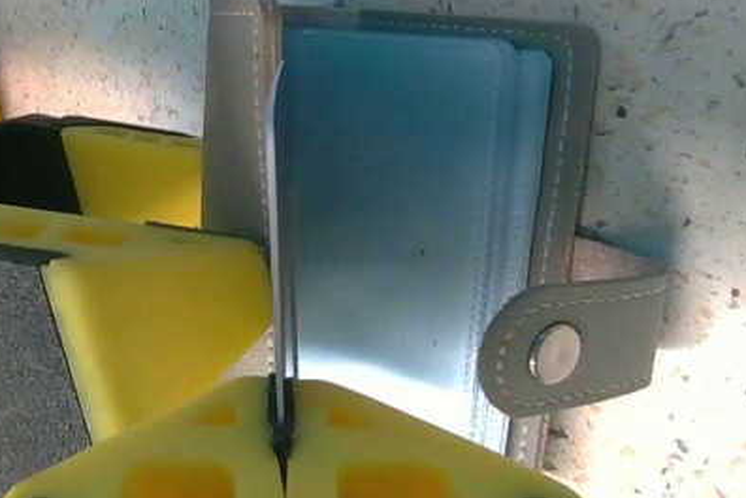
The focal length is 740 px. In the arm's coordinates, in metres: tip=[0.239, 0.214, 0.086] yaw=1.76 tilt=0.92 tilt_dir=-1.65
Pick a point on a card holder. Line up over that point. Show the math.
Card holder: pixel (468, 174)
Where the gripper would land: (610, 260)
Offset right in the image ≈ -0.021 m
Offset up in the image ≈ 0.015 m
Image right, in the arm's axes = (cos(yaw), sin(yaw)) = (cos(1.76), sin(1.76)) = (-0.188, 0.982)
Image up, in the arm's axes = (-sin(yaw), cos(yaw)) = (-0.982, -0.188)
Move = offset right * image right + offset up * image up = -0.021 * (-0.188, 0.982) + 0.015 * (-0.982, -0.188) = (-0.011, -0.023) m
Goal = tip + move = (0.239, 0.214) + (-0.011, -0.023) = (0.228, 0.191) m
Distance to move = sqrt((-0.011)^2 + (-0.023)^2) = 0.025 m
Lined up to begin with (within 0.02 m)? 0.025 >= 0.02, so no
